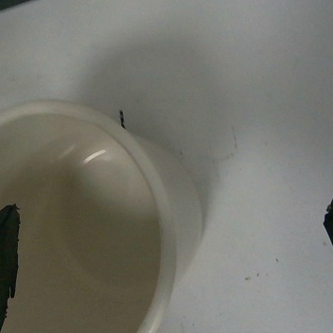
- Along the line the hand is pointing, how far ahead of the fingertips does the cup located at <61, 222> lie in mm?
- Approximately 85mm.
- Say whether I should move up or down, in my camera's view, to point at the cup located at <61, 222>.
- Shift down.
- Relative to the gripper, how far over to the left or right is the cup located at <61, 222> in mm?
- 46mm left to line up with the cup located at <61, 222>.
